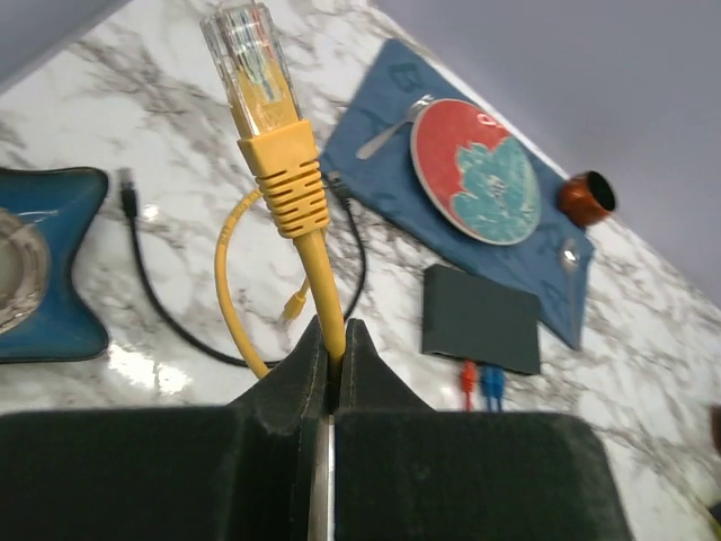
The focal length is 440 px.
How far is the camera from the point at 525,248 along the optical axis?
0.60m

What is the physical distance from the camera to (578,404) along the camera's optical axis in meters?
0.57

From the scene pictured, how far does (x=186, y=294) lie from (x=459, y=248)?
314 mm

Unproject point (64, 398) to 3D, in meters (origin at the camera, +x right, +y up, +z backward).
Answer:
(-0.212, -0.087, -0.310)

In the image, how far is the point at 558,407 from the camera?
54.7 cm

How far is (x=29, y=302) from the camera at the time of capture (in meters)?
0.29

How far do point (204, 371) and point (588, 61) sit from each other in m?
0.62

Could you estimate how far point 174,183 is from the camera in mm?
401

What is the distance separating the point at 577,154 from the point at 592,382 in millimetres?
368

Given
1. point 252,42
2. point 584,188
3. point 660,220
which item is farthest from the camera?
point 660,220

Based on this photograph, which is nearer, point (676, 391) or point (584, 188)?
point (584, 188)

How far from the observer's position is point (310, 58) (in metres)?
0.54

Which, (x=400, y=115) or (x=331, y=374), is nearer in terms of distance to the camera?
(x=331, y=374)

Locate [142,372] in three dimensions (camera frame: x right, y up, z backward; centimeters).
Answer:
(-17.1, -7.5, -33.9)

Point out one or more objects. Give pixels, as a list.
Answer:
- clear-tipped yellow plug [254, 56]

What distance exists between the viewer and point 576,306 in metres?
0.62

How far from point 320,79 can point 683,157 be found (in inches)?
21.73

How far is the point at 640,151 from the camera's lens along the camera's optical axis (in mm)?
675
